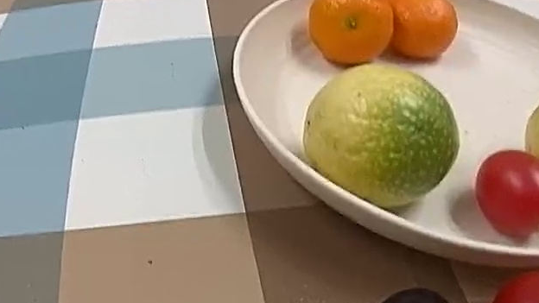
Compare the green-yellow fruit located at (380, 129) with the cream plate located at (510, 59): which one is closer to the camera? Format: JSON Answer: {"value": "green-yellow fruit"}
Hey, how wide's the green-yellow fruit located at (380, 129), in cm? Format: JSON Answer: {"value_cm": 6.0}
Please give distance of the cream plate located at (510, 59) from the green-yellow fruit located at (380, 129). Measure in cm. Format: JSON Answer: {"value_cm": 19.4}
